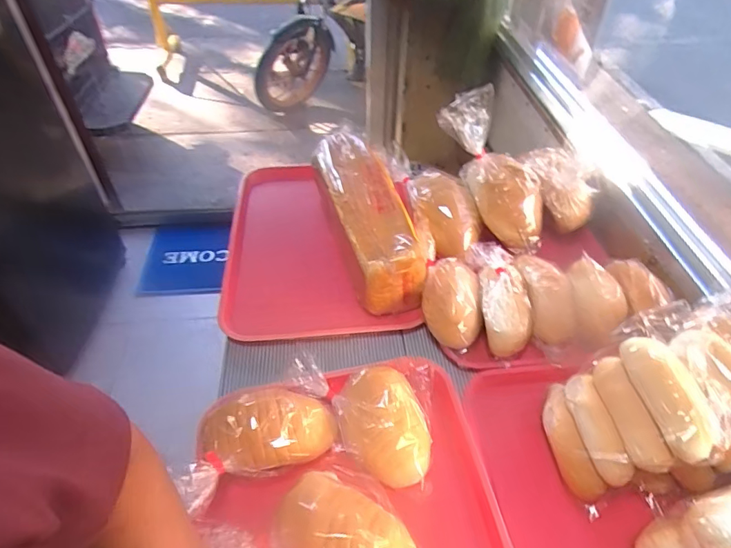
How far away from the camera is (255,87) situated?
2.625 metres

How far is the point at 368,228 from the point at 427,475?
0.314 meters

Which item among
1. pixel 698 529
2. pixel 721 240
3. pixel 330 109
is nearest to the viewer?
pixel 698 529

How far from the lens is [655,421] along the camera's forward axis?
1.437ft

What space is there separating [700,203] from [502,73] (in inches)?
21.80

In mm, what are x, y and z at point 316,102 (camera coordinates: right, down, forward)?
(-265, -950, 2644)

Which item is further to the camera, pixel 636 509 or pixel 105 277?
pixel 105 277

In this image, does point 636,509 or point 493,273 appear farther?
point 493,273

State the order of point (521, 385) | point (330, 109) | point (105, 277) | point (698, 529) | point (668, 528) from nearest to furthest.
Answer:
1. point (698, 529)
2. point (668, 528)
3. point (521, 385)
4. point (105, 277)
5. point (330, 109)

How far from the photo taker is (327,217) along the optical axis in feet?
2.788

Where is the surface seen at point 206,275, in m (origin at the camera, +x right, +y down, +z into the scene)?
(-0.551, 0.006, 1.692)

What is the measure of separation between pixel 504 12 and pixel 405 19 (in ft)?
0.806

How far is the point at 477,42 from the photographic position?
1.163 m

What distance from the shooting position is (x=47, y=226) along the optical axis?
1702 mm

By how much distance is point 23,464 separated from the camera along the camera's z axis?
0.220 metres

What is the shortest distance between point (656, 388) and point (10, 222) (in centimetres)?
193.9

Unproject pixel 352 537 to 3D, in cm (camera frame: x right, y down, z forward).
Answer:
(-1.1, 23.6, 42.6)

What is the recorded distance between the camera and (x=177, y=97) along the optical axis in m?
2.613

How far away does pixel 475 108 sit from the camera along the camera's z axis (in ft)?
2.376

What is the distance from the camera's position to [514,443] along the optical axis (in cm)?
55.8

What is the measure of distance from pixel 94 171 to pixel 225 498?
1.531m

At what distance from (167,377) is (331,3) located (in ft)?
5.834

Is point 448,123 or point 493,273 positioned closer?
point 493,273
